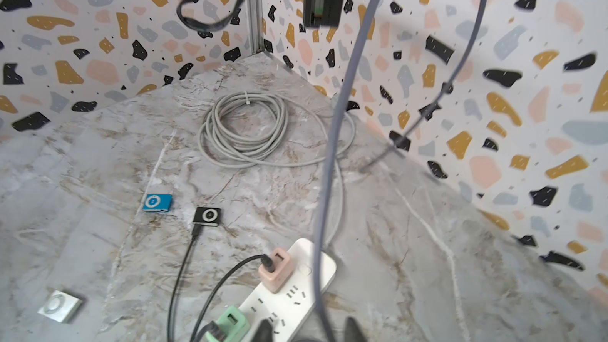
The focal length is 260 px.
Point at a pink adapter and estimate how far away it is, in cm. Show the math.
Position in the image: (278, 269)
Opposite edges: (264, 284), (290, 255)
Apparent size = √((290 − 264)² + (284 − 255)²) = 39 px
Real size ≈ 4.6 cm
Depth = focal length × real size / apparent size = 260 × 4.6 / 39 = 30.7 cm
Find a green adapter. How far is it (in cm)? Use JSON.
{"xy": [229, 330], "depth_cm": 28.0}
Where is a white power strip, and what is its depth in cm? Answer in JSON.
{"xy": [292, 295], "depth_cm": 35.0}
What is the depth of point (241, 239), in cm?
42.2
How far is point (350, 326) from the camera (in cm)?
8.7
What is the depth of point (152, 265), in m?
0.384
